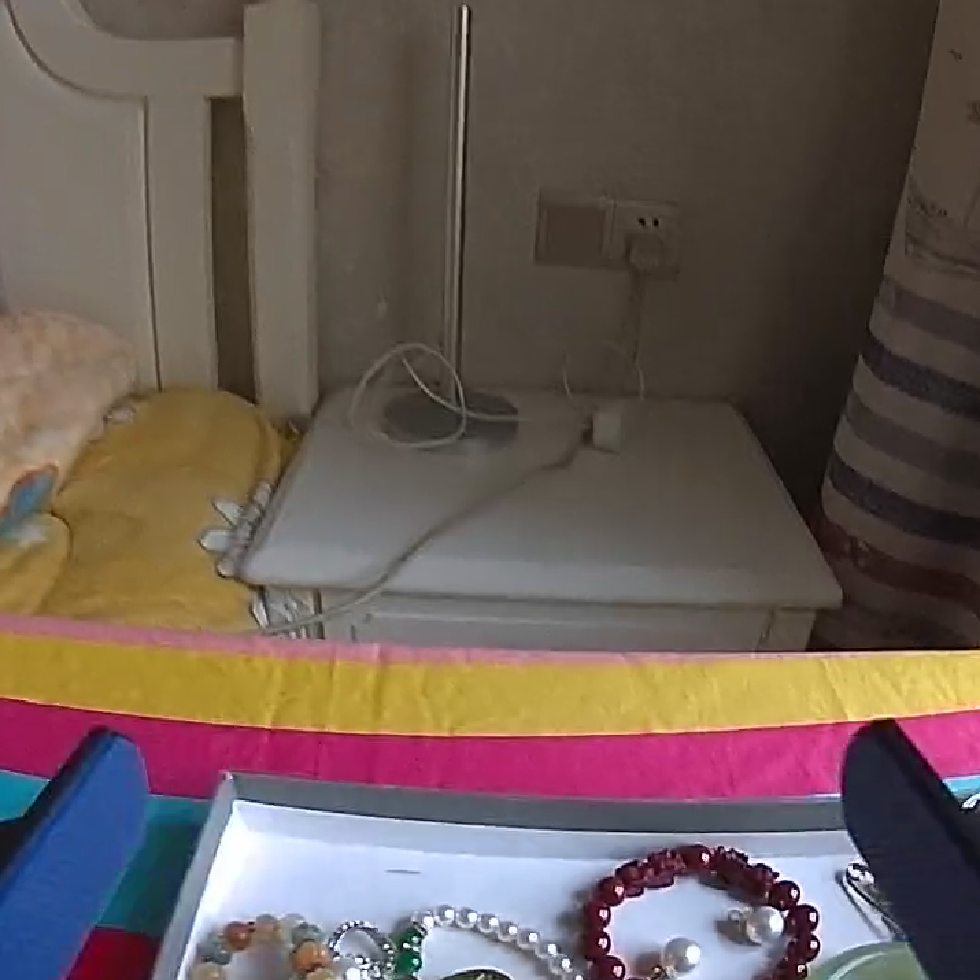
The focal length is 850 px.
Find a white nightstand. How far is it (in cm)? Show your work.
Position in the image: (669, 539)
Edges: (269, 514), (804, 527)
Size in pixels = sqrt((804 - 269)^2 + (527 - 514)^2) = 535 px
Real size: about 51.8 cm
Distance from the camera = focal length * real size / size in pixels = 850 * 51.8 / 535 = 82.3 cm
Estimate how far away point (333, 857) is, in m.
0.27
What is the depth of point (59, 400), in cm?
83.0
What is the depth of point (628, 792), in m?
0.32
